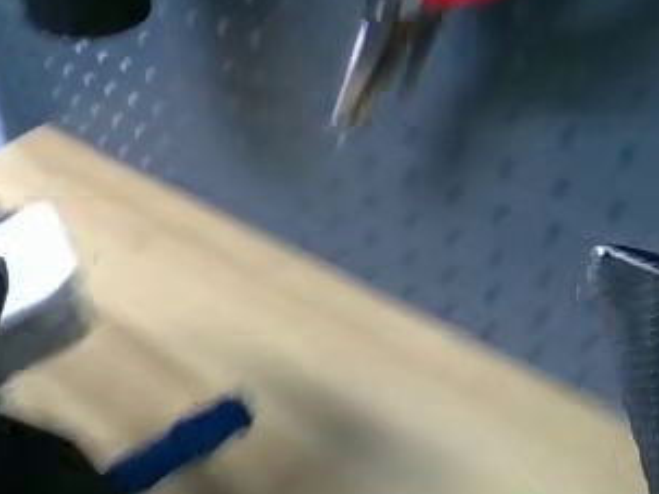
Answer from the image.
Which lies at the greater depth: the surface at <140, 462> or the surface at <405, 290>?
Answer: The surface at <405, 290>
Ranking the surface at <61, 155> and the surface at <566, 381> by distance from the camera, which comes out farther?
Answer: The surface at <61, 155>
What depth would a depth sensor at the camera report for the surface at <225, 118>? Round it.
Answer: 51 centimetres
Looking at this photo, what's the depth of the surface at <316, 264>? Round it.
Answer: 48 centimetres
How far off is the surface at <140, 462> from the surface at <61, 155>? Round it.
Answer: 33 centimetres
